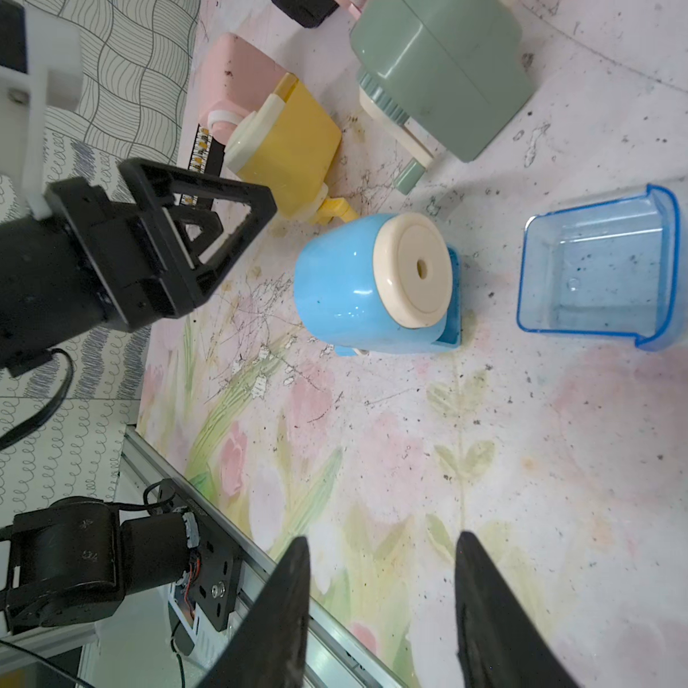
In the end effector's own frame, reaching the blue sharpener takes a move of 1cm left, 3cm up and 10cm forward.
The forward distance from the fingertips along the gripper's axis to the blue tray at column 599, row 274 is 11cm.
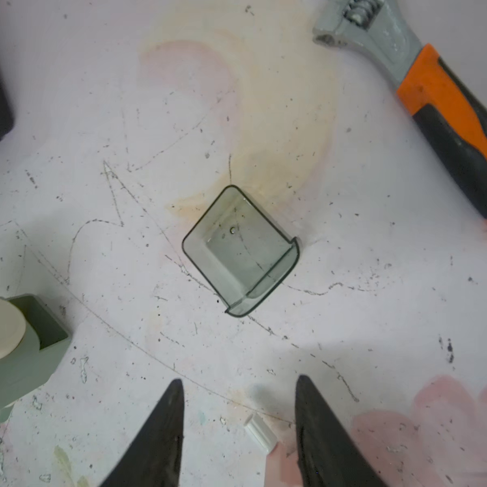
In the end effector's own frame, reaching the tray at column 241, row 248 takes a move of 0cm right, 0cm up and 10cm forward.
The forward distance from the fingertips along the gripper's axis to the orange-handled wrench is 8cm.
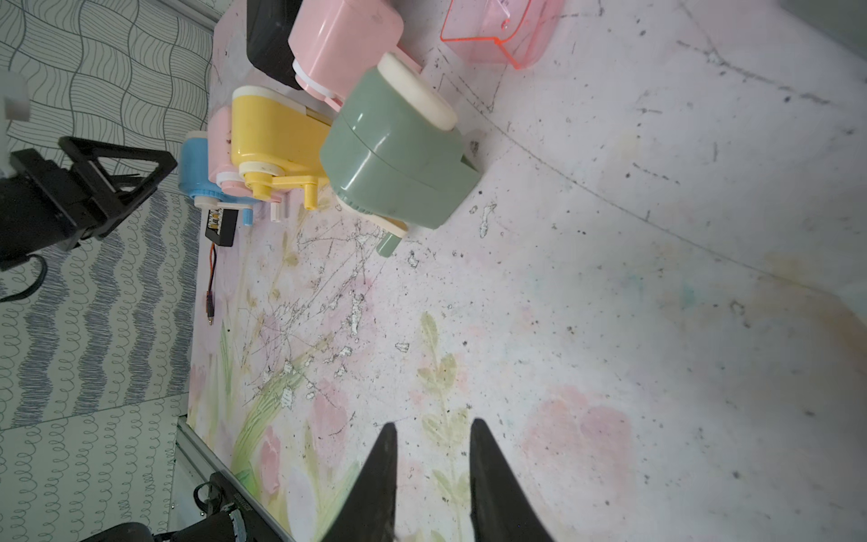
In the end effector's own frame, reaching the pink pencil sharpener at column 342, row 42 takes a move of 6cm left, 12cm up and 17cm forward.
